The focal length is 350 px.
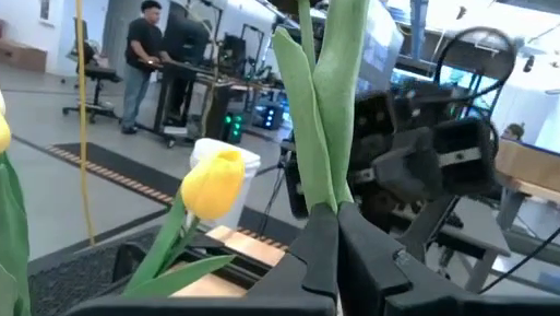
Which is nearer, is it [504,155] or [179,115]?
[504,155]

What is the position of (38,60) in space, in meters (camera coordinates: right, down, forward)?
(-3.438, -1.386, 5.250)

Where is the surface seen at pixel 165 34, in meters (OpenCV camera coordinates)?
(-1.261, -1.363, 4.011)

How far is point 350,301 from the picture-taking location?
0.270 ft

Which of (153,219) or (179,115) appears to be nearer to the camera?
(153,219)

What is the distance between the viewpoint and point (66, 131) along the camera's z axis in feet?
12.211

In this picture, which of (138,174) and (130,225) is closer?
(130,225)

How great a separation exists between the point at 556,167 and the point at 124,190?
2.929m

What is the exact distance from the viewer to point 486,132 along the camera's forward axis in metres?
0.273

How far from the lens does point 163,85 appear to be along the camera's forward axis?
167.08 inches

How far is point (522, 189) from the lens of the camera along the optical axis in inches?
75.79

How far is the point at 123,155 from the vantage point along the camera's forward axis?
3.527 m

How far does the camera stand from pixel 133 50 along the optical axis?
13.342ft

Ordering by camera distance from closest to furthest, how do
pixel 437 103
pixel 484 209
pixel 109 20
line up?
pixel 437 103 → pixel 484 209 → pixel 109 20

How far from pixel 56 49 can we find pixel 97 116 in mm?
1603

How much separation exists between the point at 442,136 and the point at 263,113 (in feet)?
16.869

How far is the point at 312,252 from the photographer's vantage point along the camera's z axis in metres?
0.074

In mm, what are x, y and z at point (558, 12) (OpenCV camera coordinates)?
(3068, -1603, 3723)

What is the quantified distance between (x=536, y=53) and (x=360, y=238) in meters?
5.500

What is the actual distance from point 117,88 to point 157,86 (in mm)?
785

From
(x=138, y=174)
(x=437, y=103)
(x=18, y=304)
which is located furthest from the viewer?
(x=138, y=174)

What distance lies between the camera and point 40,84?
4.973m

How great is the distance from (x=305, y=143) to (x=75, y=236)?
2356 millimetres
